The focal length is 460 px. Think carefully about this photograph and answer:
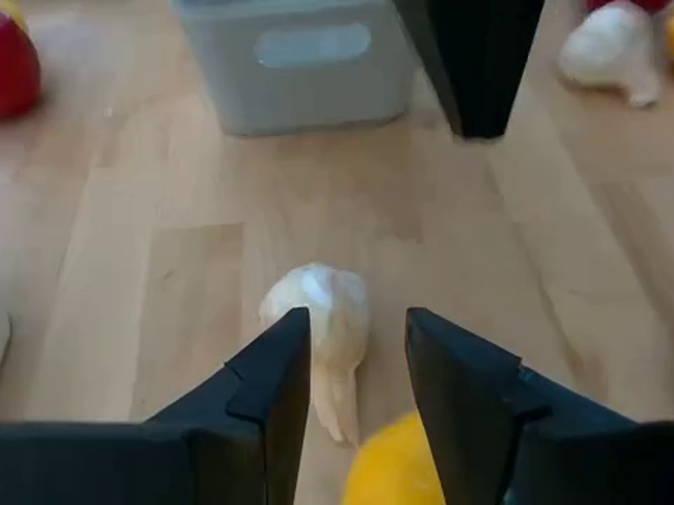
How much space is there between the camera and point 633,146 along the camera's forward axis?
0.869 feet

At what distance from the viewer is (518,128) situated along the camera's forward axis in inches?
10.87

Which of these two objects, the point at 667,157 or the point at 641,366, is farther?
the point at 667,157

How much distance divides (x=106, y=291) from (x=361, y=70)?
175mm

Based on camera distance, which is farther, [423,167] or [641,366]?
[423,167]

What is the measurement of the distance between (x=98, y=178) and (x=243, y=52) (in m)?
0.115

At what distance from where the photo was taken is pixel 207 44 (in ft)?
0.731

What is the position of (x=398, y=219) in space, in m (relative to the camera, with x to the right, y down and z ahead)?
(0.031, -0.017, 0.240)

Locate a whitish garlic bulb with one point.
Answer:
(318, 316)

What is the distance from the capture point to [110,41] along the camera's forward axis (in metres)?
0.343

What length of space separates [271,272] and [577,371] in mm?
142

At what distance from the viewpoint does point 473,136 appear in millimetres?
108

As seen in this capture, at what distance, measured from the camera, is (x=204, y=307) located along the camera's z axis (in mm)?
213

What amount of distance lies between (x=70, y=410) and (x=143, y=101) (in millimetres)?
204

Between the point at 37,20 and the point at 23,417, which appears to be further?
the point at 37,20

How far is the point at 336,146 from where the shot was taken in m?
0.271

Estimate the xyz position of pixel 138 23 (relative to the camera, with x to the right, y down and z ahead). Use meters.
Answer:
(-0.159, -0.183, 0.355)

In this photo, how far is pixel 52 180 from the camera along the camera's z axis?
262mm
